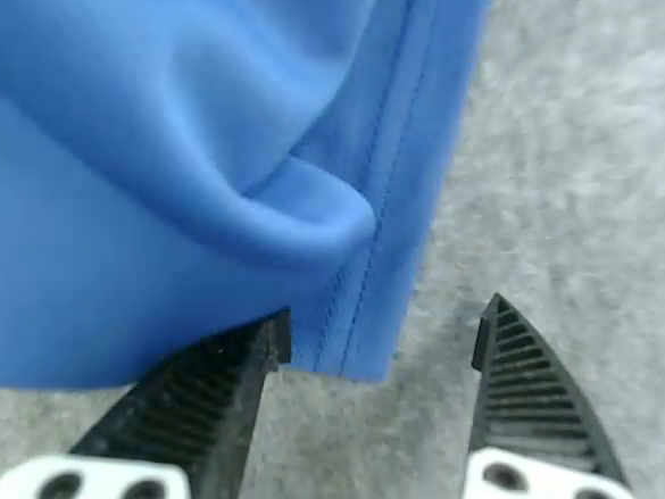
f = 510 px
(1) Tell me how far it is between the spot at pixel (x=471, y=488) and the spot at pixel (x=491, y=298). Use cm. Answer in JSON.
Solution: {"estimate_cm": 6.3}
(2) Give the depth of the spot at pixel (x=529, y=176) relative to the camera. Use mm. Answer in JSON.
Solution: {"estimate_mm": 123}
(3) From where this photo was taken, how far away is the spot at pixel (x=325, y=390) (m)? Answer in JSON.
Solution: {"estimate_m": 0.133}
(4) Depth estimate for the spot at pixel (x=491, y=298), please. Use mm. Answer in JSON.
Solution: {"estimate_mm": 130}
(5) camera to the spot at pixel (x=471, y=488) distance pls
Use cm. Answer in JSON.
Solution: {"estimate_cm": 7.4}
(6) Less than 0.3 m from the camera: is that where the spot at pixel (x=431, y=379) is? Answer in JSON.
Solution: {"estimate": true}
